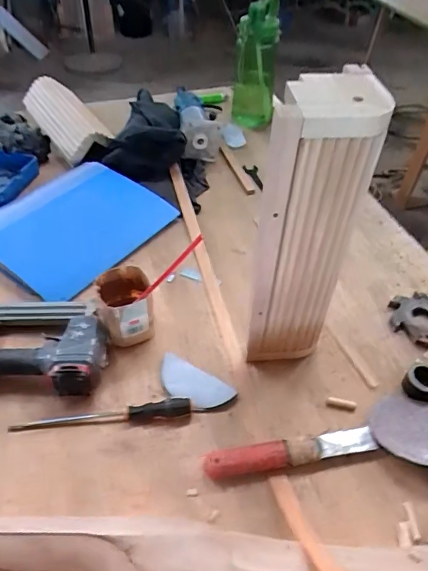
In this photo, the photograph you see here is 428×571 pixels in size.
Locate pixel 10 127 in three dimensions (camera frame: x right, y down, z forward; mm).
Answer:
(-406, -316, 901)

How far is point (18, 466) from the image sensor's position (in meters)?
0.541

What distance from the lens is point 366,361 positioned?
2.173ft

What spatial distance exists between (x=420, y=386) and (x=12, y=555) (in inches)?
20.69

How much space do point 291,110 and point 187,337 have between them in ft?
1.269

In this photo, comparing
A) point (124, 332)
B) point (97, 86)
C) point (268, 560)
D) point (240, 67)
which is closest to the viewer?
point (268, 560)

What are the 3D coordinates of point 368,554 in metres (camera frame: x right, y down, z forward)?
(0.158, 0.275, 0.461)

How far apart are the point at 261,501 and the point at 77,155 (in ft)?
2.465

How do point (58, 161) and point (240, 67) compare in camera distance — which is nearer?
point (58, 161)

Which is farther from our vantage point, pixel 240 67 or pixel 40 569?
pixel 240 67

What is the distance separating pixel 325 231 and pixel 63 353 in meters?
0.361

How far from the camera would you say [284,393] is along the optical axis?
0.629m

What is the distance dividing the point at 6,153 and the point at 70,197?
204mm

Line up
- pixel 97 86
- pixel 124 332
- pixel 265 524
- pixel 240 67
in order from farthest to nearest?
pixel 97 86
pixel 240 67
pixel 124 332
pixel 265 524

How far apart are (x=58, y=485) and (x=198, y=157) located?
0.700 meters

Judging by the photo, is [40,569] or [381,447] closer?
[40,569]

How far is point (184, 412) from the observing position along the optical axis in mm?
589

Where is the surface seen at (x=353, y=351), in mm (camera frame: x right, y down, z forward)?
(209, 98, 675)

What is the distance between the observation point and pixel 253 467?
0.541 metres

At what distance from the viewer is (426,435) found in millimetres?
560

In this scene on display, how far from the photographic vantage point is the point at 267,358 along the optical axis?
653mm

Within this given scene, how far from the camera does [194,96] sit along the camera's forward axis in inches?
44.38

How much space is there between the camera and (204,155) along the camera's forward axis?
3.331 ft
